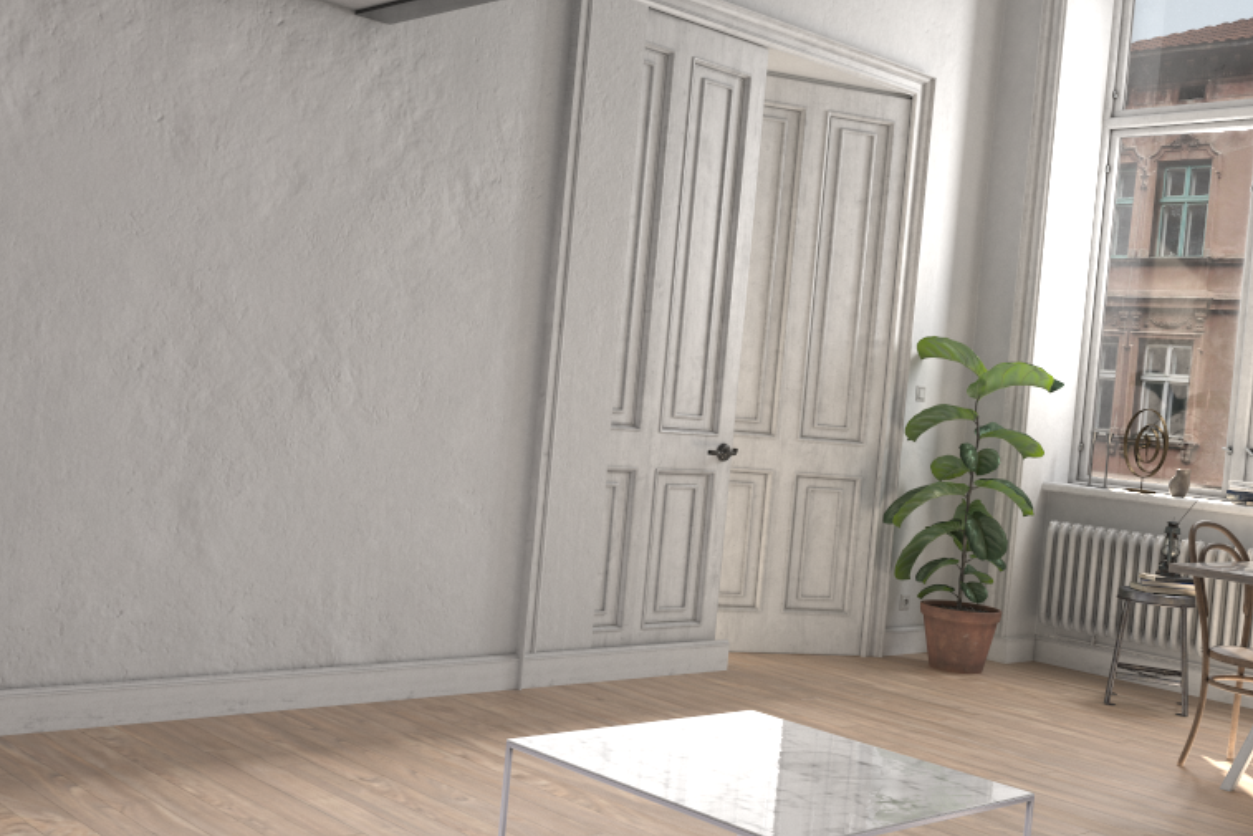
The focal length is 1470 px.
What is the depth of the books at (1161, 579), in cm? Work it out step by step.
Endpoints: (1136, 577), (1193, 582)
True size ≈ 26.2 cm
Size in the image = sqrt((1193 - 1136)^2 + (582 - 577)^2) = 57 px
Distance from the camera = focal length * true size / size in the image = 1470 * 26.2 / 57 = 675.7 cm
